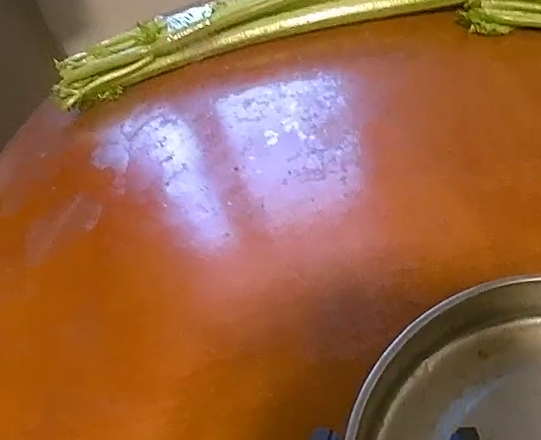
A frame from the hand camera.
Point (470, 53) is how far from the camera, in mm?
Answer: Approximately 309mm.
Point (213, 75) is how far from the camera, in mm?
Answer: Approximately 373mm.
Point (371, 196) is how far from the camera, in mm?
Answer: Approximately 228mm.
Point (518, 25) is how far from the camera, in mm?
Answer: Approximately 324mm.
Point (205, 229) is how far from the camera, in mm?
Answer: Approximately 245mm.
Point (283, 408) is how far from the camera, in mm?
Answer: Approximately 166mm.
